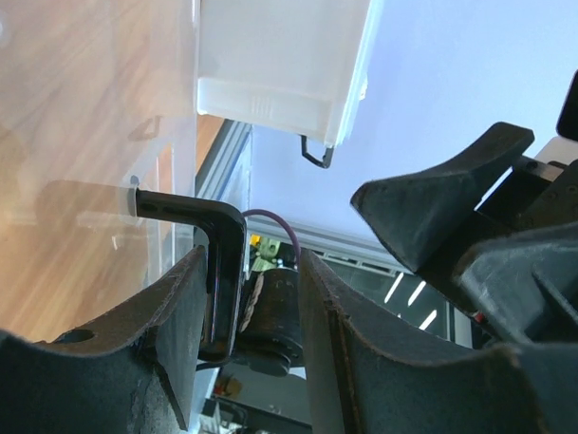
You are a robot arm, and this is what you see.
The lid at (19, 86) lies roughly 10.9 centimetres from the fingertips.
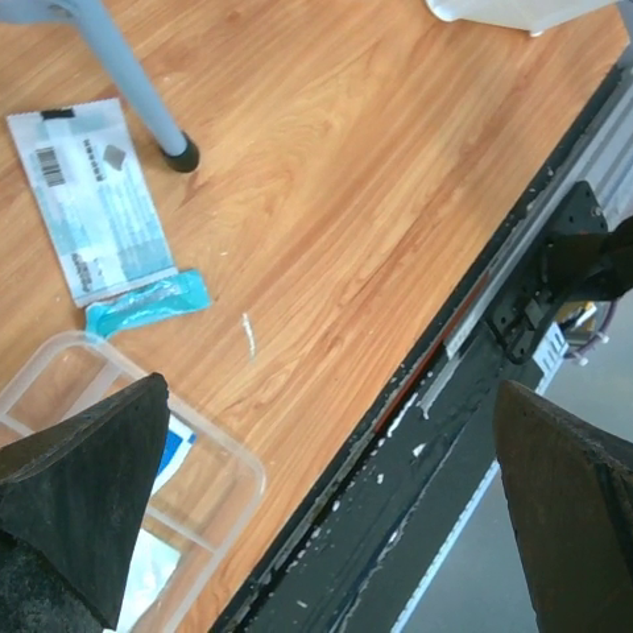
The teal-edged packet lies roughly 21.0 centimetres from the fingertips.
